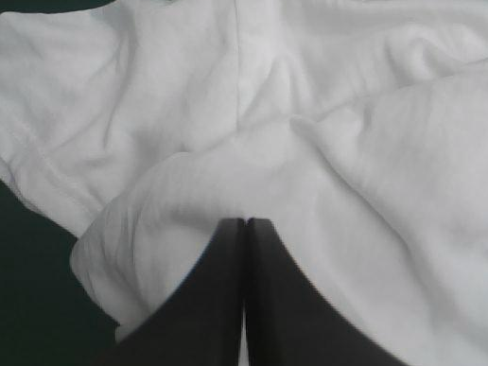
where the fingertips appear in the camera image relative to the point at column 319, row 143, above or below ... below
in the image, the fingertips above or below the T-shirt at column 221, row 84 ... below
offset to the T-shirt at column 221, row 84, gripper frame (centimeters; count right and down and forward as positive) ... [-1, -2, 9]
